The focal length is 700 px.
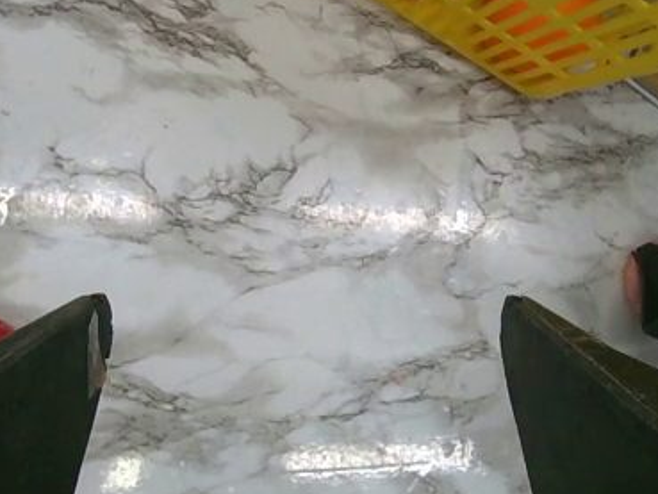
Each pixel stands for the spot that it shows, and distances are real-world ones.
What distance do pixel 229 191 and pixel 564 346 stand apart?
34.4 centimetres

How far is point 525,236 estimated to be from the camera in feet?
1.618

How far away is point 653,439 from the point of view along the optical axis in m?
0.080

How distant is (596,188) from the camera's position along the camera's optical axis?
51.3cm

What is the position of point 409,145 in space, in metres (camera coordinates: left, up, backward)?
(-0.054, 0.069, -0.472)

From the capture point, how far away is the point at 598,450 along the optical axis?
97 mm

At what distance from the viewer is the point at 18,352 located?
11.1 cm

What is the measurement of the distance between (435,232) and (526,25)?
146 millimetres

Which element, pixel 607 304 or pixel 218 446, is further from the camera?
pixel 607 304

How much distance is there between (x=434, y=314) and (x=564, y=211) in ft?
0.417

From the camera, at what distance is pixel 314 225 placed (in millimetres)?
451

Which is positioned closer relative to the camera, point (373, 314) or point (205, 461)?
point (205, 461)

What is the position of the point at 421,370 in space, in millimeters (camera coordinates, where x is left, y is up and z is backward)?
(-61, -81, -465)

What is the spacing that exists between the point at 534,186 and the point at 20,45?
0.349 meters

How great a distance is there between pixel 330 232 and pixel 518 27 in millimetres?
170

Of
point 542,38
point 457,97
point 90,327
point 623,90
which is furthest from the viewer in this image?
point 623,90

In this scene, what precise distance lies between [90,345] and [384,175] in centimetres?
34.4

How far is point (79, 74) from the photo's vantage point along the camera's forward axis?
415 millimetres

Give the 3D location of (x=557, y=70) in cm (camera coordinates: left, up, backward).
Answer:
(-14.2, 11.0, -42.8)

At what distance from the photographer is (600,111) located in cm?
51.8

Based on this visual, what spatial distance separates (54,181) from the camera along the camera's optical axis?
16.06 inches

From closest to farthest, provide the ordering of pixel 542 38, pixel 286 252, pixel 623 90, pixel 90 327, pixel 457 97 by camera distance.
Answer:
pixel 90 327
pixel 542 38
pixel 286 252
pixel 457 97
pixel 623 90

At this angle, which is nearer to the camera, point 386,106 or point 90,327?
point 90,327
